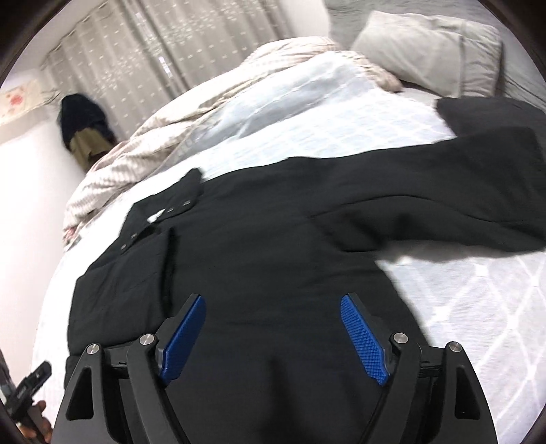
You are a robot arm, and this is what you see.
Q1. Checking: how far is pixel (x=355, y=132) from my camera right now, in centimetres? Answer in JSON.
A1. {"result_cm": 38.1}

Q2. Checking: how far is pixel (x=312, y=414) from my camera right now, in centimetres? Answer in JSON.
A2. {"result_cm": 11.0}

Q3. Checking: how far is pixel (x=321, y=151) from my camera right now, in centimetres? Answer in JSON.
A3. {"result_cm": 37.4}

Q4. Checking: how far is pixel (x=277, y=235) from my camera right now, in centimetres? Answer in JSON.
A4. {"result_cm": 23.7}

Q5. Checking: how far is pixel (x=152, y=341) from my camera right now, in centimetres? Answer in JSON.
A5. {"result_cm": 6.7}

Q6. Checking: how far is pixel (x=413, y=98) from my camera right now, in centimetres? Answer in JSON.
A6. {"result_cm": 42.3}

